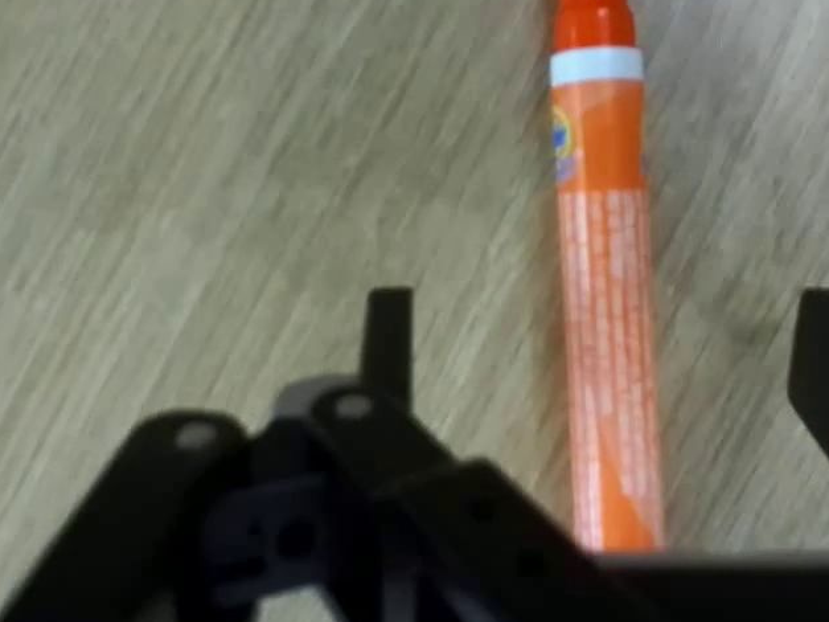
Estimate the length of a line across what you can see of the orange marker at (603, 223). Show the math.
Actual size ≈ 1.5 cm
Opposite edges: (559, 225), (649, 221)
Size in the image = √((649 − 559)² + (225 − 221)²) = 90 px
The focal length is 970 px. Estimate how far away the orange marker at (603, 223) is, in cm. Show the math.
Depth = focal length × actual size ÷ size in the image = 970 × 1.5 ÷ 90 = 16.2 cm
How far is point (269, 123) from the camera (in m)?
0.183
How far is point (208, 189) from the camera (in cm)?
18.3
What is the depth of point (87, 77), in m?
0.185
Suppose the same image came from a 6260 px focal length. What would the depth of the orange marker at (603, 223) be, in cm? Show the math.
Depth = focal length × actual size ÷ size in the image = 6260 × 1.5 ÷ 90 = 104.3 cm
